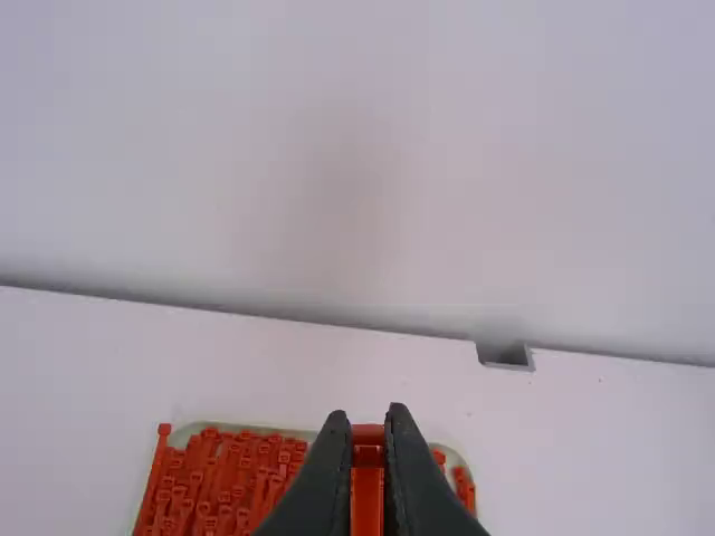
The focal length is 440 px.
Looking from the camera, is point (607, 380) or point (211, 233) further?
point (607, 380)

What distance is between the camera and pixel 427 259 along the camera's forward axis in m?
0.426

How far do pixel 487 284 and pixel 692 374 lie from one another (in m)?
0.302

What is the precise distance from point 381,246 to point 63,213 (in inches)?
11.18

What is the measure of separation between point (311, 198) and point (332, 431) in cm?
30.9

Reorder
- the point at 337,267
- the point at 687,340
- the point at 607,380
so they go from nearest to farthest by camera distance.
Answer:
the point at 337,267
the point at 607,380
the point at 687,340

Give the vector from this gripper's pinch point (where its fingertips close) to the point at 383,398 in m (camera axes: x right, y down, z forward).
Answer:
(0.016, 0.088, 0.329)

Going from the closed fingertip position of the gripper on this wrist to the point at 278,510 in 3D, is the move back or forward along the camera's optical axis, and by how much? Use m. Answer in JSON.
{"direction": "back", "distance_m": 0.038}

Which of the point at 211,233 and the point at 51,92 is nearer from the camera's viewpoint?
the point at 51,92

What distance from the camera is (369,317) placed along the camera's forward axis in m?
0.490

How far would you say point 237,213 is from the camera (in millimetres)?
382

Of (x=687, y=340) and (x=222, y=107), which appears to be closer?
(x=222, y=107)

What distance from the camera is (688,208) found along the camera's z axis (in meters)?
0.381

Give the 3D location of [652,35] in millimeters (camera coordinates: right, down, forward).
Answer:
(185, -154, 280)

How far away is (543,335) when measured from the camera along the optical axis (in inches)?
20.40

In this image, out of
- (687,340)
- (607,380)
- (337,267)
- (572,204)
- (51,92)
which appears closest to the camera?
(51,92)

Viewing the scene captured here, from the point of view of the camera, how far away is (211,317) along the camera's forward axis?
17.49 inches

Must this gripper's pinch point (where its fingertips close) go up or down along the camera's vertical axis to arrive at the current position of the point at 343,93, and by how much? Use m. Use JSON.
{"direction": "up", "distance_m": 0.160}

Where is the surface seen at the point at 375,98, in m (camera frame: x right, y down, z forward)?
(0.006, -0.123, 0.308)

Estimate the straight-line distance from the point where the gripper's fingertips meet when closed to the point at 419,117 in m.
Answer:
0.271

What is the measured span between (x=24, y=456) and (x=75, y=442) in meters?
0.033

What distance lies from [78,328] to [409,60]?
1.228 feet

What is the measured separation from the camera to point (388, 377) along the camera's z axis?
44.0 centimetres

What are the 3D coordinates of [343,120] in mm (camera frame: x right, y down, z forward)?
(-17, -112, 320)

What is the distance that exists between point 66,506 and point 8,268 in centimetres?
25.0

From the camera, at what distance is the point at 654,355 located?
0.550 meters

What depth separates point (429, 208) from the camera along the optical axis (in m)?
0.380
